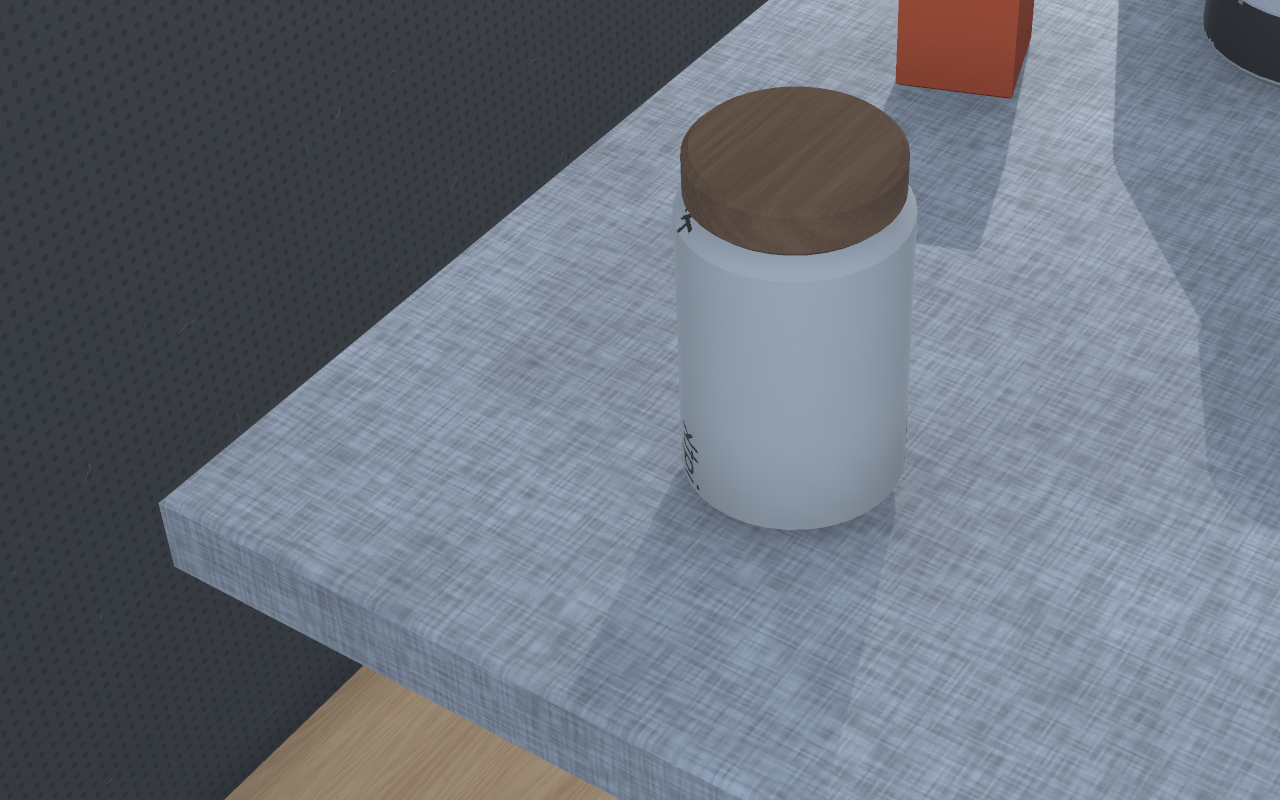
the spot at 1098,515 camera distance:
24.6 inches
deeper of the spot at 918,47 and the jar at 794,306:
the spot at 918,47
the spot at 238,529 camera distance:
25.0 inches
greater camera distance (the spot at 805,211, the spot at 733,88):
the spot at 733,88
estimated depth of the spot at 1102,225:
28.7 inches
the spot at 313,299 z distance from camera:
50.4 inches
